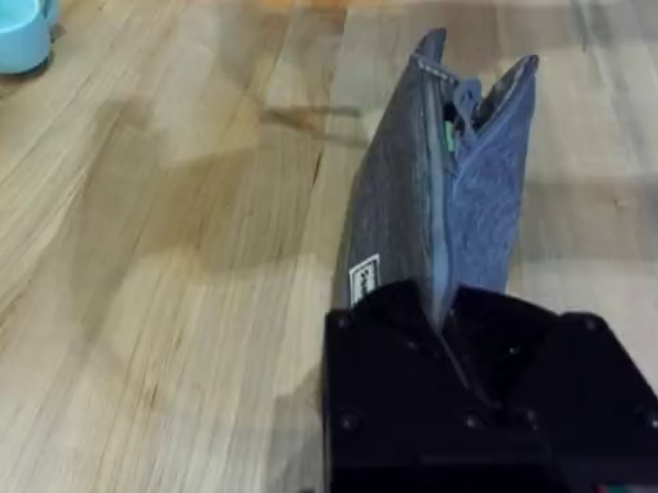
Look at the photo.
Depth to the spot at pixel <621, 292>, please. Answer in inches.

12 in

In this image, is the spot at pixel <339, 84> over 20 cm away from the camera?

yes

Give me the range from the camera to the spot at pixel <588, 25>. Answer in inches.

19 in

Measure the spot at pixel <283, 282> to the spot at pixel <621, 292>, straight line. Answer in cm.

21 cm

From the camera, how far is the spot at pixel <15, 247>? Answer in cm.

27 cm

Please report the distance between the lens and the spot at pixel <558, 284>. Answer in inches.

12 in

